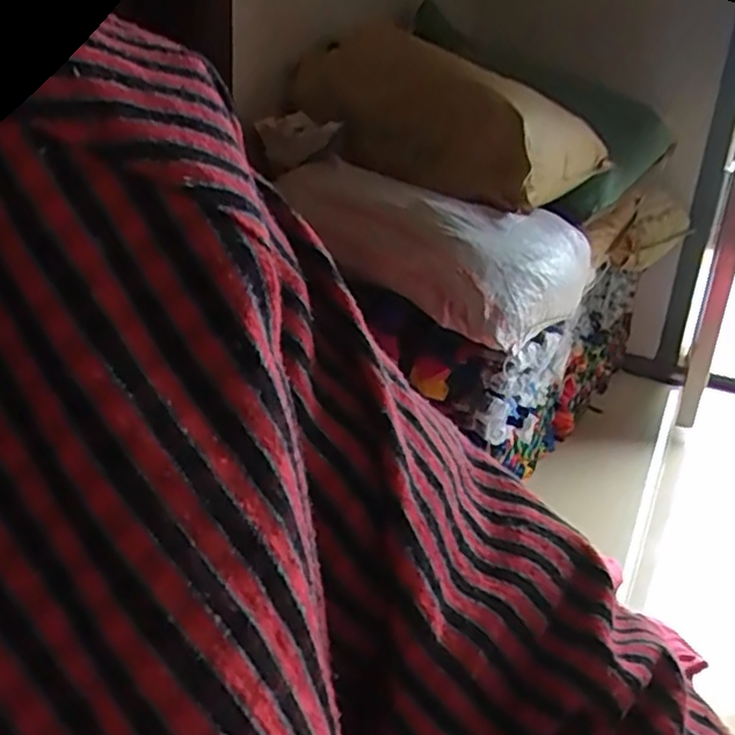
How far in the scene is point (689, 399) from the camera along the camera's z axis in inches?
78.21

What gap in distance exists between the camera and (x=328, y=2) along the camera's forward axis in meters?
1.457

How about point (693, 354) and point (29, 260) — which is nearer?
point (29, 260)

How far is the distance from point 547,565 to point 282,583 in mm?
127

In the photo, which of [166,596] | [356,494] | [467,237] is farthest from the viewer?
[467,237]

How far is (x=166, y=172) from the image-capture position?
0.161 meters

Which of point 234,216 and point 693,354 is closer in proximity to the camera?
point 234,216

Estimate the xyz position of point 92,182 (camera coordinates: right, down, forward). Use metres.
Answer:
(-0.060, -0.041, 0.156)

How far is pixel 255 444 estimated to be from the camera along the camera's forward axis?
156 millimetres

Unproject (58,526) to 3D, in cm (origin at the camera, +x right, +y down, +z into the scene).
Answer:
(-6.2, 3.2, 14.2)

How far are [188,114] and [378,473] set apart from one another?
111 millimetres

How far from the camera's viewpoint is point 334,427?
0.209 metres

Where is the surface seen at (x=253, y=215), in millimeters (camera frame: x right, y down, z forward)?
(-27, -35, 166)

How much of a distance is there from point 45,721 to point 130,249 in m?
0.096

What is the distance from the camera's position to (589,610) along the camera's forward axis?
0.819ft

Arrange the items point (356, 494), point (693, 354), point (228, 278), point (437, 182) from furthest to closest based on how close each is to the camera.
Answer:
point (693, 354), point (437, 182), point (356, 494), point (228, 278)

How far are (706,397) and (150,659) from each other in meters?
2.268

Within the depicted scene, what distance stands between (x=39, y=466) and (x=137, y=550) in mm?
28

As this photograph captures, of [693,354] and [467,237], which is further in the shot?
[693,354]

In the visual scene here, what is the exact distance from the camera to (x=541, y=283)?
3.811 feet

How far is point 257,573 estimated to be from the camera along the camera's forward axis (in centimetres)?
14.9

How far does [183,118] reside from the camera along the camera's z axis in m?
0.173
